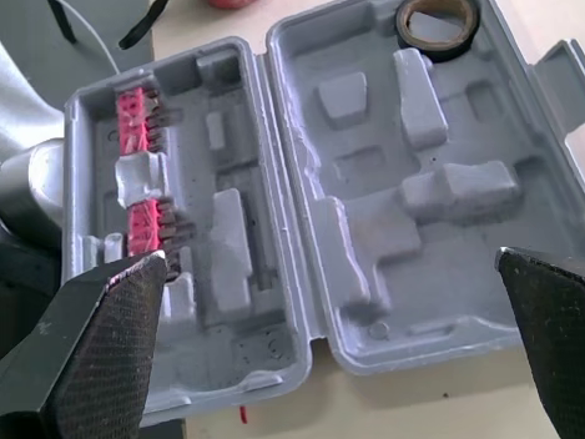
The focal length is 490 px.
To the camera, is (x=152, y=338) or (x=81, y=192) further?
(x=81, y=192)

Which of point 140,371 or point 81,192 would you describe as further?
point 81,192

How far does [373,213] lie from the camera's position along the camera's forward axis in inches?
9.19

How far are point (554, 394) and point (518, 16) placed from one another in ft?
0.80

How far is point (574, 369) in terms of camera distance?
75 millimetres

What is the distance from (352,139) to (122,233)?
0.437 feet

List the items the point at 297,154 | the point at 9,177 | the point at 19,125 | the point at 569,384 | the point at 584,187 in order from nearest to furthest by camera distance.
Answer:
the point at 569,384 < the point at 584,187 < the point at 297,154 < the point at 9,177 < the point at 19,125

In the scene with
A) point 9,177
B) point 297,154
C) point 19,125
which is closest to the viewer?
point 297,154

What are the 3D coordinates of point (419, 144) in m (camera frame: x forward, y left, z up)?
(0.236, -0.061, 0.036)

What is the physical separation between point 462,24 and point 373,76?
0.175ft

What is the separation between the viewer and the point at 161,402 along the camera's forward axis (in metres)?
0.21

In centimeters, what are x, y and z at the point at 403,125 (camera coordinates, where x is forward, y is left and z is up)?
(23.9, -5.4, 4.6)

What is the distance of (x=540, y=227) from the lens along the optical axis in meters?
0.21

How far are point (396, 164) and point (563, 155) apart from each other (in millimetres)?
74

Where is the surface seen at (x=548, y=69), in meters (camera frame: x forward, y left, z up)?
(0.220, -0.116, 0.068)

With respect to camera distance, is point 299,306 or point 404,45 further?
point 404,45

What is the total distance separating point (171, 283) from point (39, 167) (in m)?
0.21

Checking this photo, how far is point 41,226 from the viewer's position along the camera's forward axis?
37.3 centimetres

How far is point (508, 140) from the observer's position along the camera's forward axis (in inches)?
9.05

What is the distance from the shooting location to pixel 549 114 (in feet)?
0.71

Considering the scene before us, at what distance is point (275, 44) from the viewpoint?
27.5 cm

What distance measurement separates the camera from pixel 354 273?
21.6 cm

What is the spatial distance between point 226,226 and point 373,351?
0.09 metres
